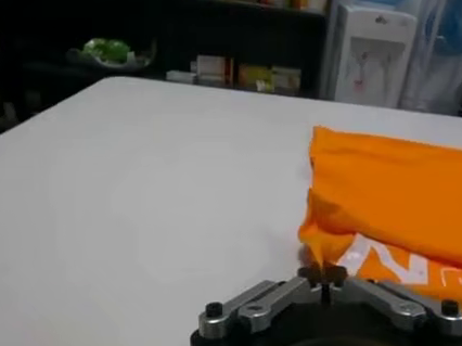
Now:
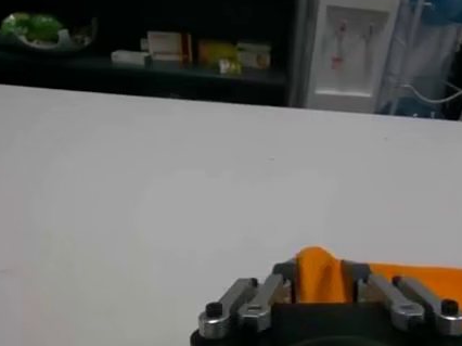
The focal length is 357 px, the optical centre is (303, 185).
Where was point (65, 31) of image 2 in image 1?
[132, 53]
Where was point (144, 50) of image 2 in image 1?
[193, 71]
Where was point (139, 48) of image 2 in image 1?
[189, 69]
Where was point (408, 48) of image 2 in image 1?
[424, 75]
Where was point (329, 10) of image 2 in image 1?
[352, 40]
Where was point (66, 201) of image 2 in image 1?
[186, 134]
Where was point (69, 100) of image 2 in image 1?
[172, 88]
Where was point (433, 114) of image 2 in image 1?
hidden
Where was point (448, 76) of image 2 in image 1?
[461, 101]
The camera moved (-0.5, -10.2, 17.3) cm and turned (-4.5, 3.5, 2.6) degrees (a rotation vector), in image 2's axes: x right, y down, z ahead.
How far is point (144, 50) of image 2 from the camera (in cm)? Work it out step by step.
Match in image 1: (193, 71)
Lens distortion: small
Without the rotation = (193, 71) rotated by (4.5, -3.5, -2.6) degrees = (159, 42)
Disparity in x = 159 − 144 = 15 px
Pixels from centre = 159 − 303 = -144 px
Depth = (focal length × move right − pixels from centre × move ahead) / disparity = (357 × (-0.5) − (-144) × 17.3) / 15 = (-178.5 − (-2491.2)) / 15 = 2312.7 / 15 = 154.2 cm
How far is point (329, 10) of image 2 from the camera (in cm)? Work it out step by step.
Match in image 1: (352, 40)
Lens distortion: small
Without the rotation = (352, 40) rotated by (4.5, -3.5, -2.6) degrees = (324, 6)
Disparity in x = 324 − 329 = -5 px, too small to triangulate
Depth ≈ 126.1 cm
